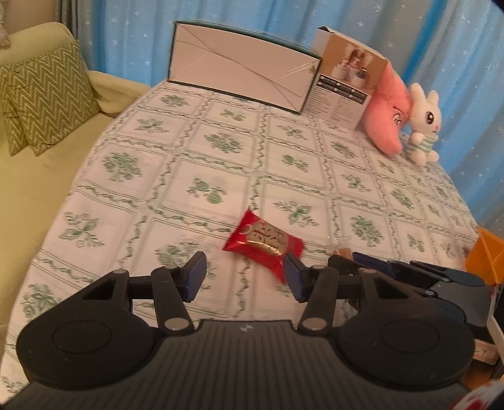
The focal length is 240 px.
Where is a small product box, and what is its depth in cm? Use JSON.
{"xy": [350, 70], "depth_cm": 37.0}
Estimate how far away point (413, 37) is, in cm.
40.6
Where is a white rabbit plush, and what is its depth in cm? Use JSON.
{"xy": [426, 114], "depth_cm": 38.2}
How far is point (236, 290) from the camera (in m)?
0.182
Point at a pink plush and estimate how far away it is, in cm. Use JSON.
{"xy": [387, 111], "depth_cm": 41.6}
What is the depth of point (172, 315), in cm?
6.3
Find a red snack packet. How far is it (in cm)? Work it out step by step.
Position in the image: (256, 238)
Endpoints: (255, 261), (275, 227)
Size in pixels = √((275 - 255)² + (261 - 227)²) = 39 px
True size ≈ 3.4 cm
Distance from the camera = focal length × true size / size in pixels = 240 × 3.4 / 39 = 20.9 cm
